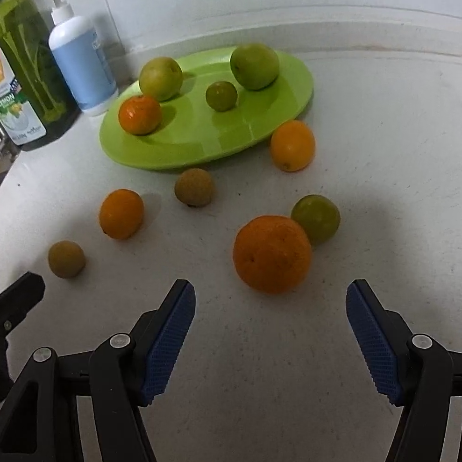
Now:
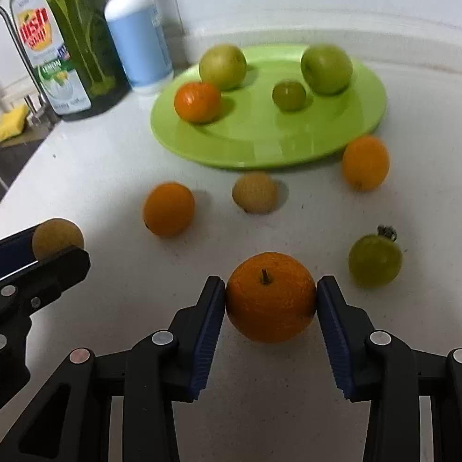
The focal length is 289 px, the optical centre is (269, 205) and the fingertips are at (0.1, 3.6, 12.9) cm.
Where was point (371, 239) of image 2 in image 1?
[307, 200]
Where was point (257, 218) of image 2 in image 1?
[199, 211]
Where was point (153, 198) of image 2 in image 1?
[106, 206]
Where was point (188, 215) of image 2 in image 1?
[139, 217]
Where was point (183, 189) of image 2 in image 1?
[132, 194]
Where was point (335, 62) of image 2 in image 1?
[261, 59]
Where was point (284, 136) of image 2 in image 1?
[222, 132]
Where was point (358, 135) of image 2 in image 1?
[285, 121]
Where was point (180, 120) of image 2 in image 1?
[125, 133]
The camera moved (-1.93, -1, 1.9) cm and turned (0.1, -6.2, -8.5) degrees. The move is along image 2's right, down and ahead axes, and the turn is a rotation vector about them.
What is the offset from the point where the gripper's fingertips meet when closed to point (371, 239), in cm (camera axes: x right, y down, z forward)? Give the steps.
Same point in image 1: (307, 200)
Lens distortion: too large to triangulate
Depth by eye ≈ 14.0 cm
Right of the camera ≈ 5.2 cm
Down from the camera ≈ 1.7 cm
From the fingertips = (right, down, depth) - fingertips = (5.2, 1.7, 14.0) - (0.1, 3.6, 12.9) = (5.1, -1.9, 1.1) cm
Would the fingertips close on that exact spot? no
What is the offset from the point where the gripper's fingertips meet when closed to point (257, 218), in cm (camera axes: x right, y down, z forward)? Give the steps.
Same point in image 1: (199, 211)
Lens distortion: small
With the camera's turn undone = (199, 211) rotated by (-0.1, 6.2, 8.5) degrees = (231, 203)
Disparity in x = 231 - 257 = -26 px
Pixels from centre = 231 - 269 = -38 px
Depth = (focal length * move right - pixels from centre * move ahead) / disparity = (289 * (-1.93) - (-38) * 1.9) / (-26) = (-557.77 - (-72.2)) / (-26) = -485.57 / (-26) = 18.7 cm
Right of the camera = (x - centre x) * depth / focal length = (257 - 269) * 18.7 / 289 = -0.8 cm
Down from the camera = (y - centre y) * depth / focal length = (218 - 205) * 18.7 / 289 = 0.8 cm
From the fingertips = (right, down, depth) - fingertips = (-0.8, 0.8, 18.7) - (0.1, 3.6, 12.9) = (-0.9, -2.8, 5.8) cm
Would the fingertips close on that exact spot? no
